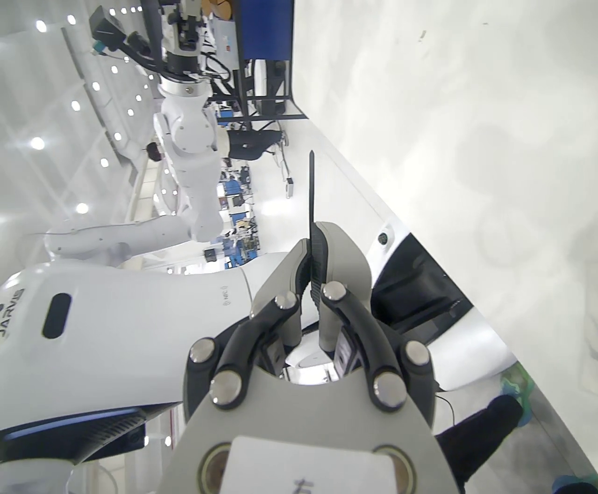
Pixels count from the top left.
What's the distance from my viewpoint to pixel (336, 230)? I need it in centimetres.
Around 10.2cm.

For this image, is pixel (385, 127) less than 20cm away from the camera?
Nope.

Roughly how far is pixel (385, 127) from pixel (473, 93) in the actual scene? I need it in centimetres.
Around 12.8cm.

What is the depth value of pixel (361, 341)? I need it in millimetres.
Around 66mm.

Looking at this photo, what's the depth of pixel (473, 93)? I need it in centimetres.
Around 21.0cm.

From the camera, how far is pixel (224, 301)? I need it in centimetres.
Around 38.3cm.

